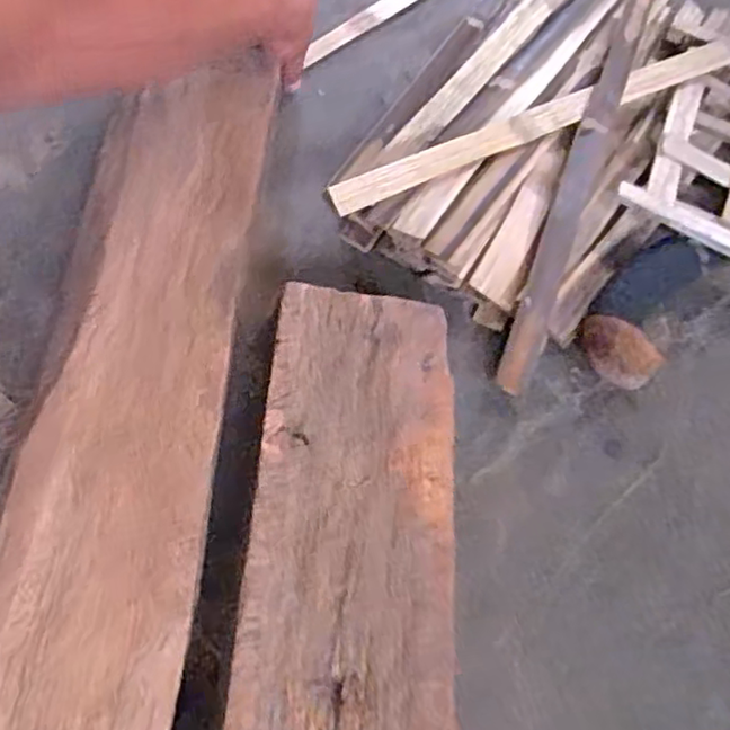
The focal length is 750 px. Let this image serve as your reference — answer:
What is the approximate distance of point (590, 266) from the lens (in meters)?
0.576

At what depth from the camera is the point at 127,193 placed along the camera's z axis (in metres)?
0.467

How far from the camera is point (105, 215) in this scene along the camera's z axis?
1.523ft

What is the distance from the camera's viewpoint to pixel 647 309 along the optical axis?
57.5 cm

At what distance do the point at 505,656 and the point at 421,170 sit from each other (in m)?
0.310

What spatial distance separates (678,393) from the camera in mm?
562

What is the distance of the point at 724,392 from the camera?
1.864 feet

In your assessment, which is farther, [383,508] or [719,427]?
[719,427]

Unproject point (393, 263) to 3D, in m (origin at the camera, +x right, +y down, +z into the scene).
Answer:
(0.019, -0.076, 0.554)

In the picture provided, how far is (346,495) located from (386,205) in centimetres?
21.3

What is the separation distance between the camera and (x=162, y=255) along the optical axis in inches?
17.87

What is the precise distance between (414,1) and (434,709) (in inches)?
21.63

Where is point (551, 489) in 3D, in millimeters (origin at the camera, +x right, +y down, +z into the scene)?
(112, 74, 517)

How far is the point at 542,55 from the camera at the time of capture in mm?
617

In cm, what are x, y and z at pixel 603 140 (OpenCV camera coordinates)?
(17.9, -17.6, 60.1)

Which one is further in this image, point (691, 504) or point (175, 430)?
point (691, 504)

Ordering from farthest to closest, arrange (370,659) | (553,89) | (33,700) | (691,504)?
1. (553,89)
2. (691,504)
3. (370,659)
4. (33,700)

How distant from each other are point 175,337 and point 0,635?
179mm

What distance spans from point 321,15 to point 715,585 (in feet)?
1.688

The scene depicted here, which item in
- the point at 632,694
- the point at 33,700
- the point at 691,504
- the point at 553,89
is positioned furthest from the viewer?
the point at 553,89

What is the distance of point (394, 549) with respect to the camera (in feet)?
1.434

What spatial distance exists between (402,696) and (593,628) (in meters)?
0.136
